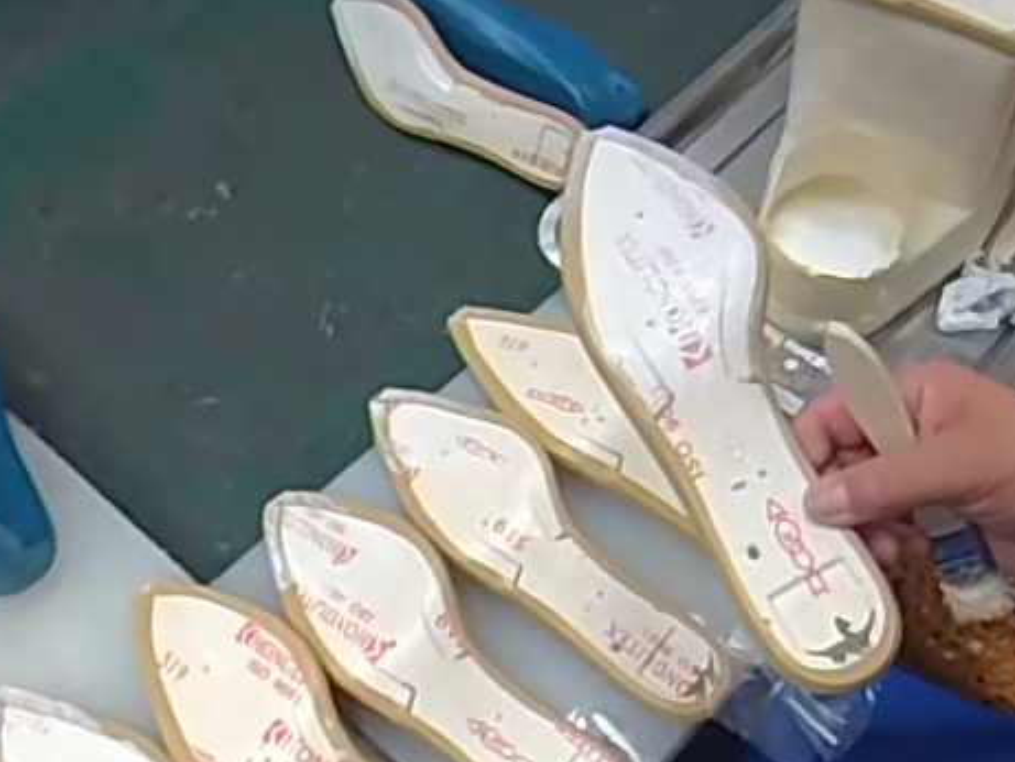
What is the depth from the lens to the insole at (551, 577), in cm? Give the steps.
Edge pixels: (390, 391), (693, 721)
Actual size across the view ≈ 23.8 cm
Apparent size = √((693 − 390)² + (721 − 391)²) = 448 px
Focal length ≈ 1230 px
Depth = focal length × actual size ÷ apparent size = 1230 × 23.8 ÷ 448 = 65.3 cm
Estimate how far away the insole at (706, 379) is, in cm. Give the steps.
Edge pixels: (610, 130), (820, 692)
Actual size across the view ≈ 23.2 cm
Apparent size = √((820 − 610)² + (692 − 130)²) = 600 px
Depth = focal length × actual size ÷ apparent size = 1230 × 23.2 ÷ 600 = 47.6 cm
